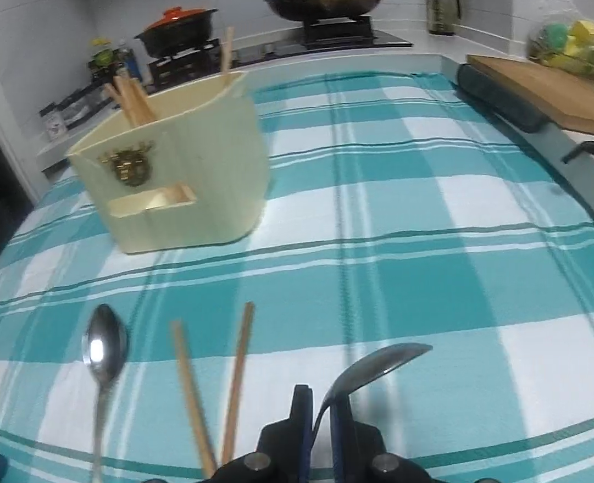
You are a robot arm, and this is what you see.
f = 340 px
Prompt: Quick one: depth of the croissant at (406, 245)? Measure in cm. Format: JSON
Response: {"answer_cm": null}

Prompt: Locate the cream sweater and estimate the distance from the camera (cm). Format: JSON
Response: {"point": null, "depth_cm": null}

